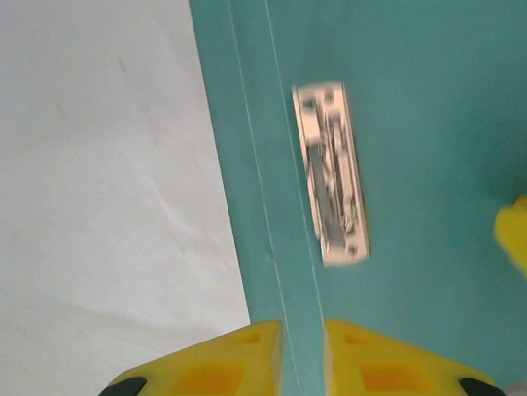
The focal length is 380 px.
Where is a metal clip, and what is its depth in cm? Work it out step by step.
Pixel: (322, 109)
Opposite edges: (317, 84), (347, 263)
Size in pixels = √((347 − 317)² + (263 − 84)²) = 181 px
True size ≈ 10.2 cm
Depth = focal length × true size / size in pixels = 380 × 10.2 / 181 = 21.4 cm
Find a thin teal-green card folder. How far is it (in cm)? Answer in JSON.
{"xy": [469, 64], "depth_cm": 22.8}
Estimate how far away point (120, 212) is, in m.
0.195
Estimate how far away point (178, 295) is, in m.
0.203
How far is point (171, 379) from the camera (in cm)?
6.3
